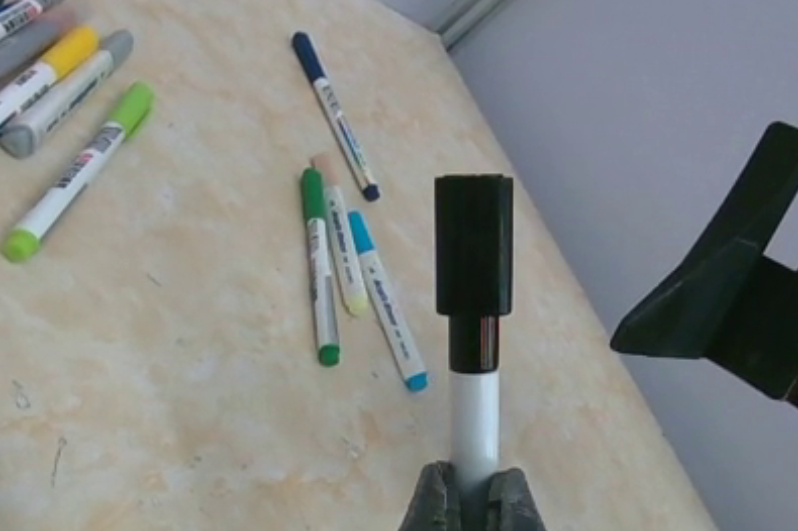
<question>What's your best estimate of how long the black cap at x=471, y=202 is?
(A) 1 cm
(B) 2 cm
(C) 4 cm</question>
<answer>(B) 2 cm</answer>
